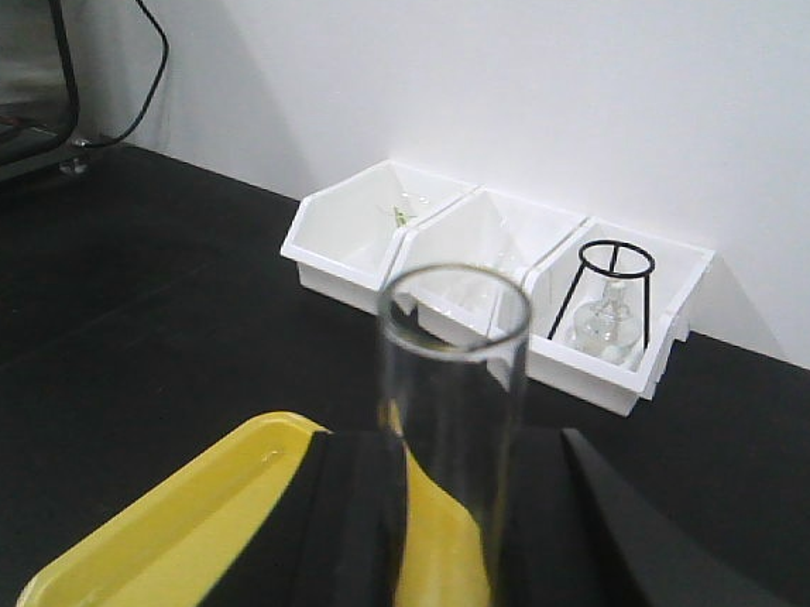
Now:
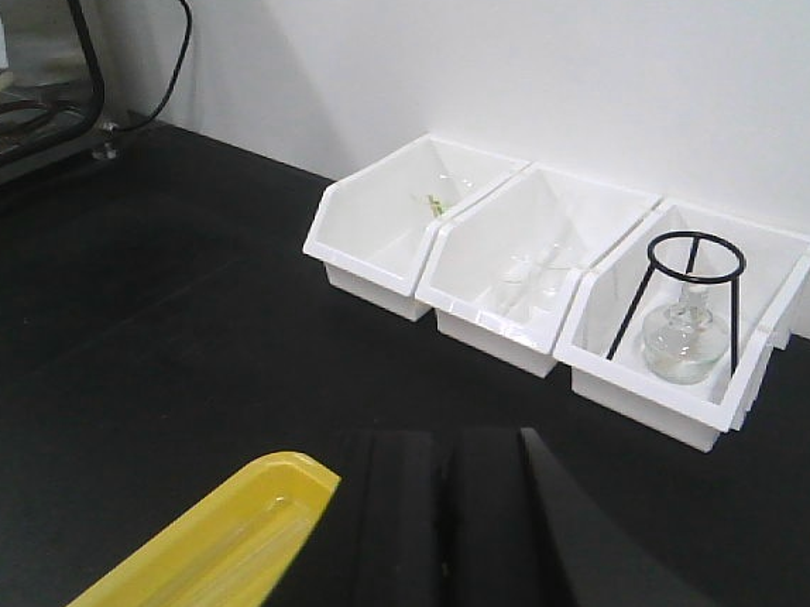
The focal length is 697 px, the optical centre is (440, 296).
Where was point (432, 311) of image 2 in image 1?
[394, 305]
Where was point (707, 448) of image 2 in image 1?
[626, 413]
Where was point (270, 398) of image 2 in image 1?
[255, 375]
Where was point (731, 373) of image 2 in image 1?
[644, 351]
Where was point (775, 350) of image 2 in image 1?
[676, 341]
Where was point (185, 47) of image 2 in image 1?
[160, 73]
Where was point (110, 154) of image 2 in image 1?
[78, 169]
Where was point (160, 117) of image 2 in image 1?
[127, 139]
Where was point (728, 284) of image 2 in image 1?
[642, 280]
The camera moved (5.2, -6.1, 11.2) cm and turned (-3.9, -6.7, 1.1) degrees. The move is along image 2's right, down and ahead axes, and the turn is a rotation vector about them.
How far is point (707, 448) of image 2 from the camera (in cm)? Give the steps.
Same point in image 1: (626, 413)
Lens distortion: small
Corrected for the turn = (626, 413) rotated by (3.9, 6.7, -1.1) degrees = (716, 364)
Shift in y = 364 - 448 = -84 px
Pixels from centre = 364 - 296 = 68 px
Depth = (focal length · move down - pixels from centre · move ahead) / shift = (697 · (-6.1) - 68 · 11.2) / (-84) = (-4251.7 - 761.6) / (-84) = -5013.3 / (-84) = 59.7 cm
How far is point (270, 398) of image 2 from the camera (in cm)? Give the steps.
Same point in image 1: (255, 375)
Lens distortion: small
Corrected for the turn = (255, 375) rotated by (3.9, 6.7, -1.1) degrees = (342, 329)
Shift in x = 342 - 270 = 72 px
Pixels from centre = 342 - 440 = -98 px
Depth = (focal length · move right - pixels from centre · move ahead) / shift = (697 · 5.2 - (-98) · 11.2) / 72 = (3624.4 - (-1097.6)) / 72 = 4722 / 72 = 65.6 cm
